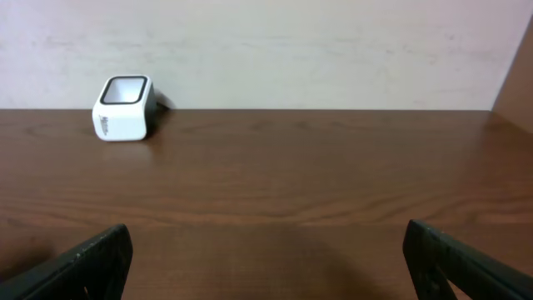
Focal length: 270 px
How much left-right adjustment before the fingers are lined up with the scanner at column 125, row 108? 9.3 in left
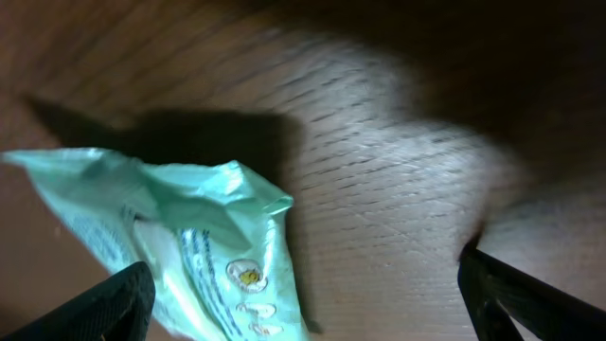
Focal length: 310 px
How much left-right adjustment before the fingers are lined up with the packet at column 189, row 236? 1.3 in left
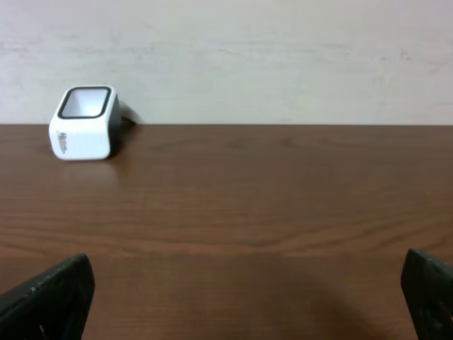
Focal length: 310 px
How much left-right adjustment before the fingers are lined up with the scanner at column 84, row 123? 9.5 in left
